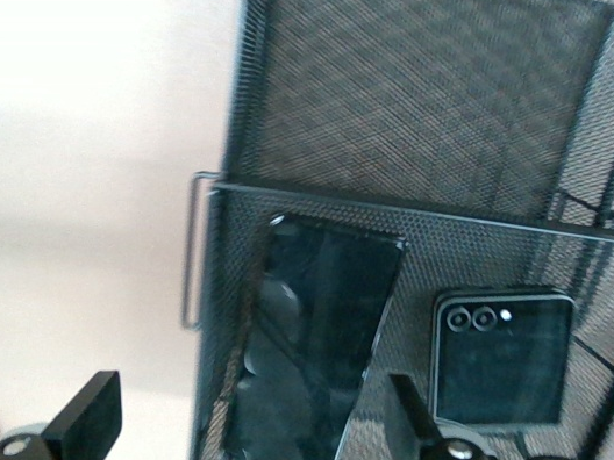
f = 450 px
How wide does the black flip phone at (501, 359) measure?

About 73 millimetres

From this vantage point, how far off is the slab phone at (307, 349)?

About 253 millimetres

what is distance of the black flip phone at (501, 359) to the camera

About 244 millimetres

